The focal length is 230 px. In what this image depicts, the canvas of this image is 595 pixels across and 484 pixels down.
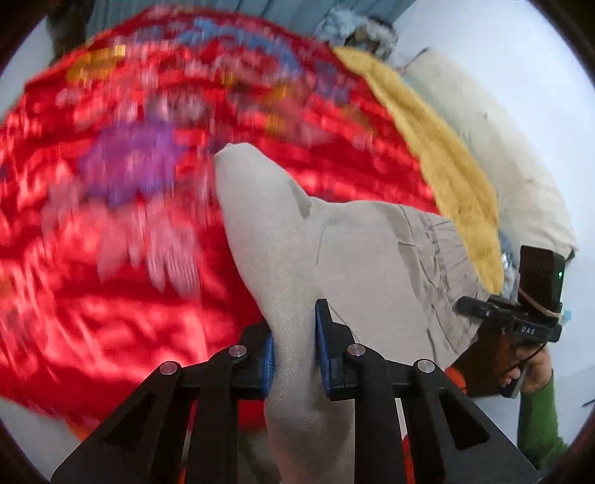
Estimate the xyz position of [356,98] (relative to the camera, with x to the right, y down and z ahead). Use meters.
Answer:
(0.240, -0.566, 0.718)

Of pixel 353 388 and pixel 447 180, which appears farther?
pixel 447 180

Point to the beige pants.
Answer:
(372, 260)

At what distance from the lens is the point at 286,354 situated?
0.092 m

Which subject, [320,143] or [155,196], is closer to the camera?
[155,196]

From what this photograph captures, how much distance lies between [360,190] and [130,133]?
461 mm

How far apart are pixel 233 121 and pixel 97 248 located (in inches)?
12.73

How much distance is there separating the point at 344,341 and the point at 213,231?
0.774 ft

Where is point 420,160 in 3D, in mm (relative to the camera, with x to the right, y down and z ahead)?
(481, -327, 727)

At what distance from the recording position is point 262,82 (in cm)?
48.1

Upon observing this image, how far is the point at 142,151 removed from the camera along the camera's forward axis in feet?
0.886

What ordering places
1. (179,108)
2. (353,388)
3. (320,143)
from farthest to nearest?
(320,143), (179,108), (353,388)

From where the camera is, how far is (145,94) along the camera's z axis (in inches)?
11.46

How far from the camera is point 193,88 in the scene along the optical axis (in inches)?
13.84

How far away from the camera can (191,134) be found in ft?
1.057

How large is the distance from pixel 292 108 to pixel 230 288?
1.461 feet

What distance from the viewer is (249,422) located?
198 millimetres

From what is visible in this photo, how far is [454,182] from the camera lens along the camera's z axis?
0.767 m

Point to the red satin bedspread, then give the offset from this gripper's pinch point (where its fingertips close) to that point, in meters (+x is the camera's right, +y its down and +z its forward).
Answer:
(112, 298), offset (-0.198, 0.021, 0.056)
